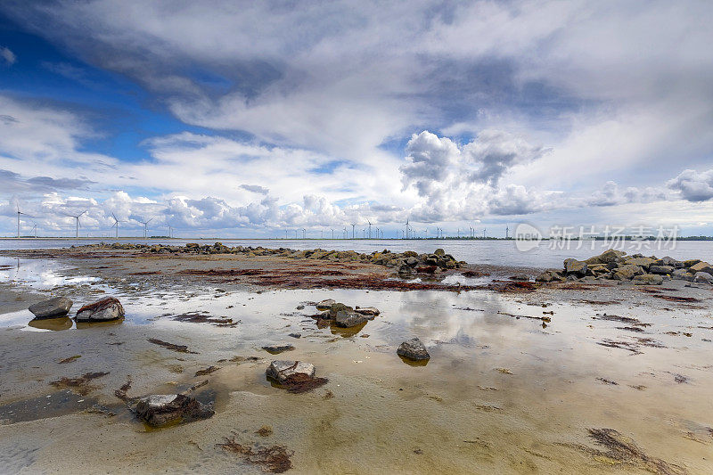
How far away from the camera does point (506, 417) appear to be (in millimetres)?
4828

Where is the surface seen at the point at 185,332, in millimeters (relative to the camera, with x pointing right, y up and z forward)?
(-4744, -2651, 8859)

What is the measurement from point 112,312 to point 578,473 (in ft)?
39.4

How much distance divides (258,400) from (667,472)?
213 inches

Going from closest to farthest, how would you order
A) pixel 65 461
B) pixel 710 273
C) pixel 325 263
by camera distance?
pixel 65 461 < pixel 710 273 < pixel 325 263

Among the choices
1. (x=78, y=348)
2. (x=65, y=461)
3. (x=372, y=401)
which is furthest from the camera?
(x=78, y=348)

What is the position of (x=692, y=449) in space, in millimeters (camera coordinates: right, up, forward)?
(4314, -2727, 4098)

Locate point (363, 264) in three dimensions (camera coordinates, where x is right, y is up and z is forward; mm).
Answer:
(750, -3002, 35781)

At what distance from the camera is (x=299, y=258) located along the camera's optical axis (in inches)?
1718

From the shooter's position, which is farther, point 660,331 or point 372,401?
point 660,331

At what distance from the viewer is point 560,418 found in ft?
15.9

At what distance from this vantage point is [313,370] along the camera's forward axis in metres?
6.20

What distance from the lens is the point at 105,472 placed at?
3578 millimetres

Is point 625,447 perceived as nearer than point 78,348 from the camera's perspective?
Yes

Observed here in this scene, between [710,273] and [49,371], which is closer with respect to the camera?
[49,371]

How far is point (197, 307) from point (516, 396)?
36.3ft

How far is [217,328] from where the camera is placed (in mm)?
9312

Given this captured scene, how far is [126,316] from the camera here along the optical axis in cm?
1046

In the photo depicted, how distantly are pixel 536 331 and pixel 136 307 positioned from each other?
537 inches

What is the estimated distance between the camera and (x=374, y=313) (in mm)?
11352

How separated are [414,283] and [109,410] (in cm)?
1697

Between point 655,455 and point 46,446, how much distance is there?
298 inches

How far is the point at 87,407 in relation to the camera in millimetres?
4922
